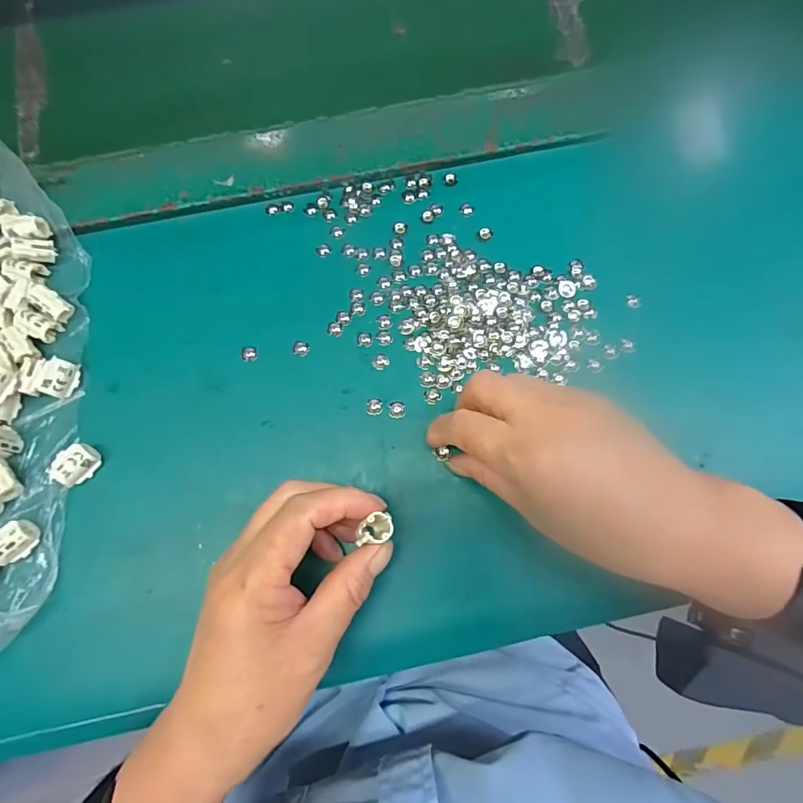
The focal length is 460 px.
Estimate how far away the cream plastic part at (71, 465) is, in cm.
26.5
